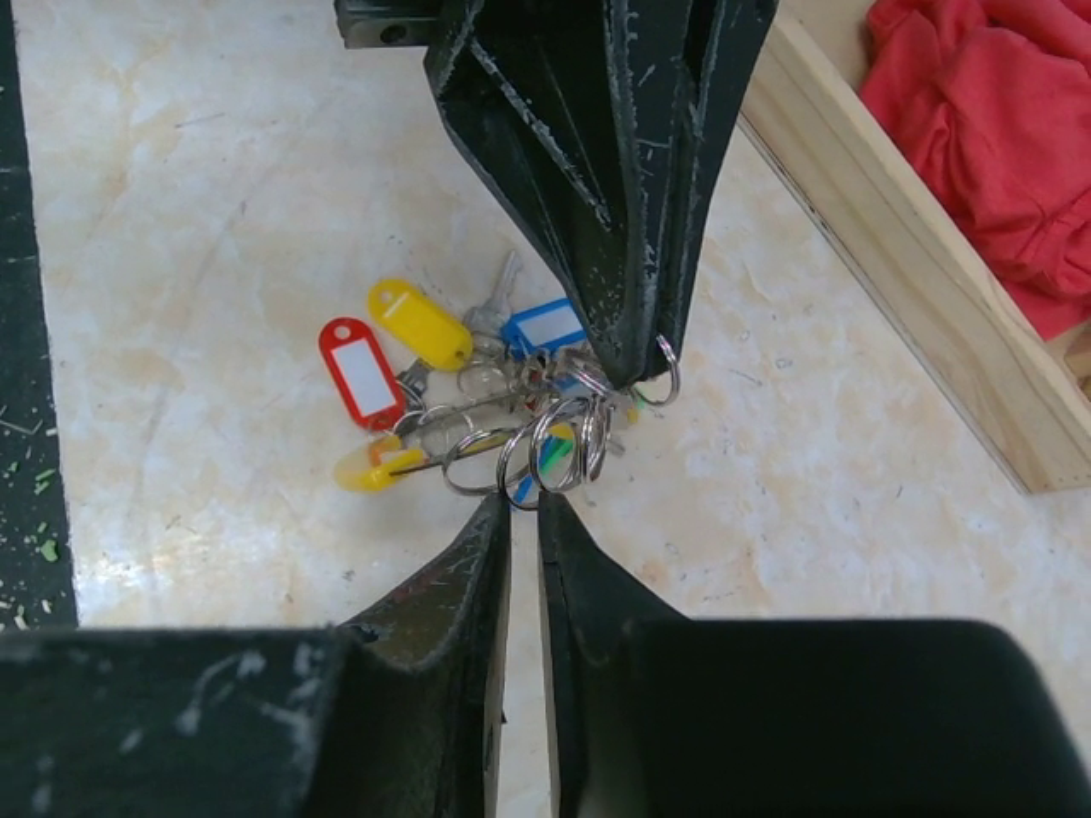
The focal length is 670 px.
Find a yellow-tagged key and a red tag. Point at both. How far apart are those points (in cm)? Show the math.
Yellow-tagged key: pixel (399, 307), depth: about 27.1 cm
Red tag: pixel (358, 365), depth: about 26.4 cm
Offset in the image plane: about 2.8 cm
Depth offset = 27.1 - 26.4 = 0.7 cm
Distance = sqrt(offset in the image plane^2 + depth offset^2) = sqrt(2.8^2 + 0.7^2) = 2.9 cm
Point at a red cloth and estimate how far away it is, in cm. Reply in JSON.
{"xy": [979, 84], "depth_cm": 33.2}
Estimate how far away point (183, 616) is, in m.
0.23
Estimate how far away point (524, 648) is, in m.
0.26
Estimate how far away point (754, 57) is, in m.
0.12
